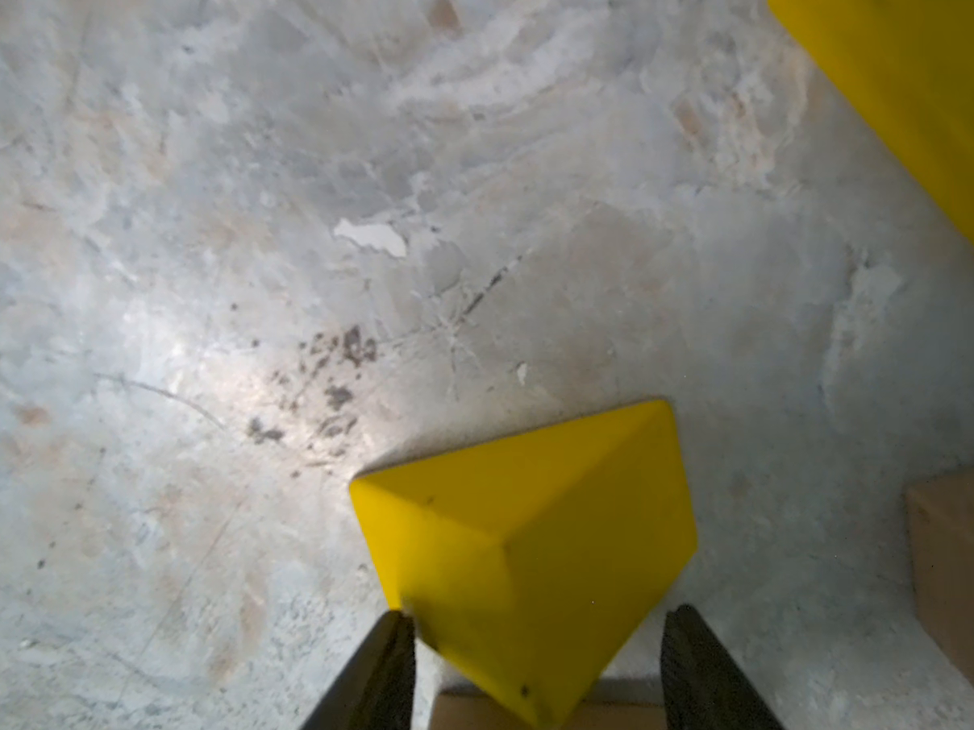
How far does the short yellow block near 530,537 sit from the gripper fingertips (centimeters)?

The short yellow block near 530,537 is 3.2 centimeters away.

